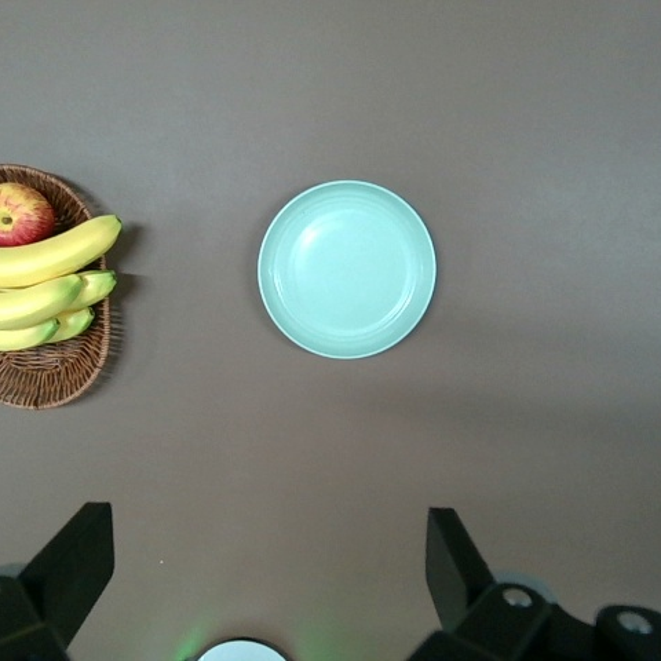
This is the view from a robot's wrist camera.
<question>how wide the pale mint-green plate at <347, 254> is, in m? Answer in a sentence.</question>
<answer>To fit around the pale mint-green plate at <347, 254>, the fingers should spread 0.199 metres.</answer>
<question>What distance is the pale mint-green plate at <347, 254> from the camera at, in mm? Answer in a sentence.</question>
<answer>The z-distance from the camera to the pale mint-green plate at <347, 254> is 614 millimetres.</answer>
